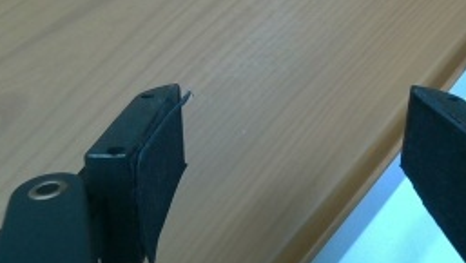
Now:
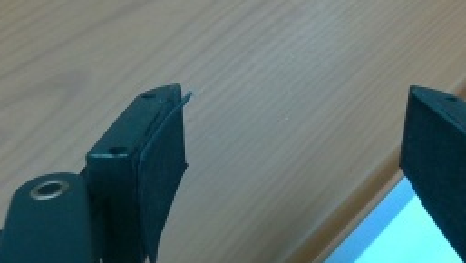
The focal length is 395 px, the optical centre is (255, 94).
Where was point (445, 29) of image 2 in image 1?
[408, 22]
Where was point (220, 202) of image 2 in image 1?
[176, 230]
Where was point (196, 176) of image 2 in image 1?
hidden
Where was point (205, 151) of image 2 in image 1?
hidden
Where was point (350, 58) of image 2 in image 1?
[310, 60]
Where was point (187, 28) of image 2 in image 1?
[133, 37]
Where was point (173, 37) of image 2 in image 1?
[117, 49]
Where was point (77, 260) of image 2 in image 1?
on the gripper
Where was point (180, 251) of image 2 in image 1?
out of view
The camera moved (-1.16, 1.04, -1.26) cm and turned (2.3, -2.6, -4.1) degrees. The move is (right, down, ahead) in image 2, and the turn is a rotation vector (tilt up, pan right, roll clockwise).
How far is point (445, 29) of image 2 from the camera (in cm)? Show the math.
Match in image 1: (408, 22)
Lens distortion: small
Without the rotation = (408, 22) rotated by (-2.3, 2.6, 4.1) degrees = (432, 49)
Shift in y = 49 − 29 = 20 px
Pixels from centre = 49 − 94 = -45 px
Depth = (focal length × move down − pixels from centre × move ahead) / shift = (395 × 1.04 − (-45) × (-1.26)) / 20 = (410.8 − 56.7) / 20 = 354.1 / 20 = 17.7 cm
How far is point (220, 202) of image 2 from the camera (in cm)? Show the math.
Match in image 1: (176, 230)
Lens distortion: small
Without the rotation = (176, 230) rotated by (-2.3, 2.6, 4.1) degrees = (183, 241)
Shift in y = 241 − 202 = 39 px
Pixels from centre = 241 − 94 = 147 px
Depth = (focal length × move down − pixels from centre × move ahead) / shift = (395 × 1.04 − 147 × (-1.26)) / 39 = (410.8 − (-185.22)) / 39 = 596.02 / 39 = 15.3 cm
